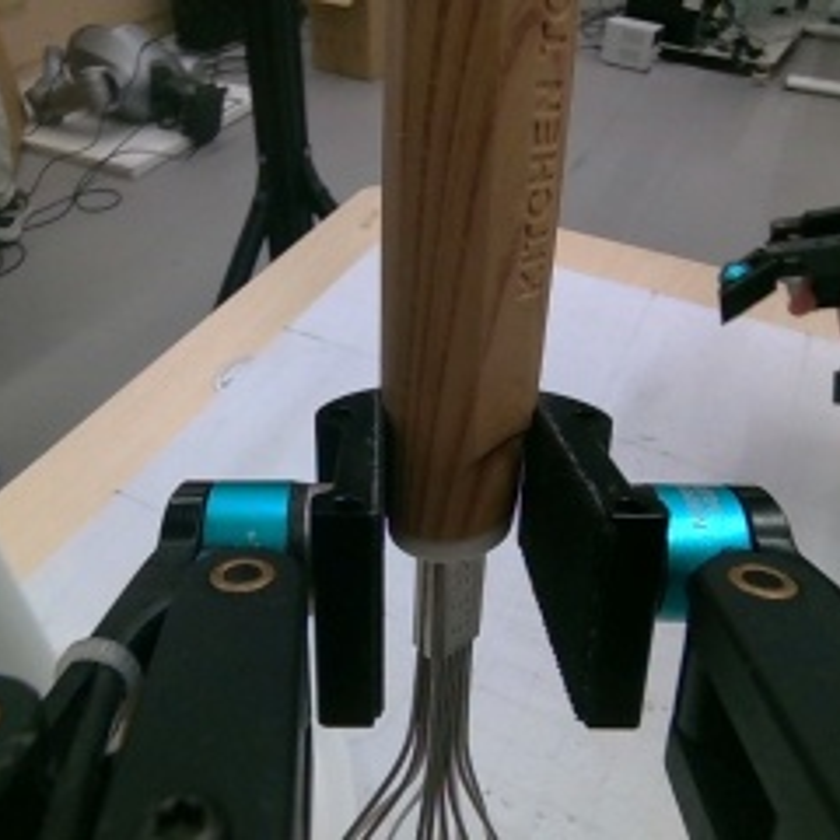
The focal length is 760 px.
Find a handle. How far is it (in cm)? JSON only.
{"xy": [481, 50], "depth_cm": 7.8}
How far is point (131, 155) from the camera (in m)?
2.23
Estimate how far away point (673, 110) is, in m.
2.70
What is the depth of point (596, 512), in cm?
7.2
